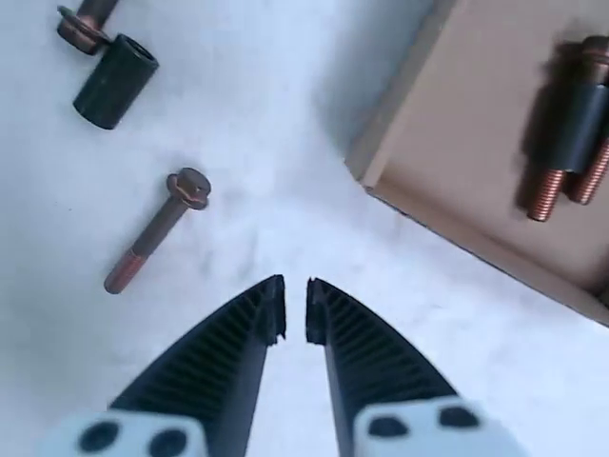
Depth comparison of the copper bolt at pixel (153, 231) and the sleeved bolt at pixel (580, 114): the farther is the copper bolt.
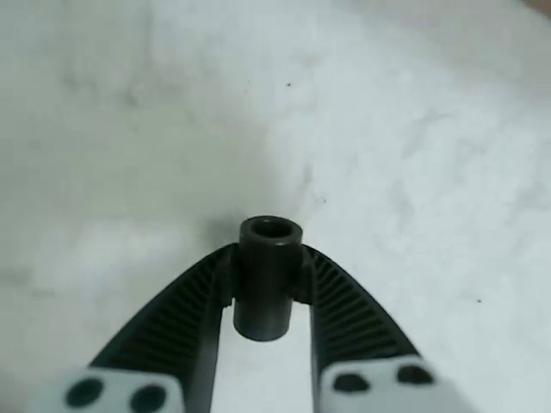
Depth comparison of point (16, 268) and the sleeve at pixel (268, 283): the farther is point (16, 268).
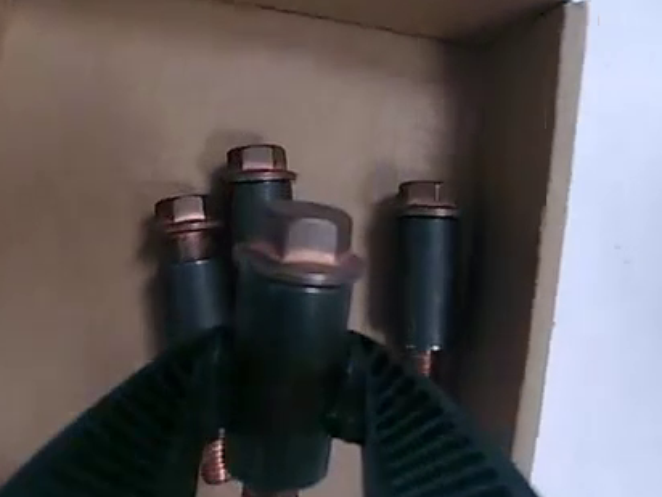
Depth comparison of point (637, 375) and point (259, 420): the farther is point (637, 375).
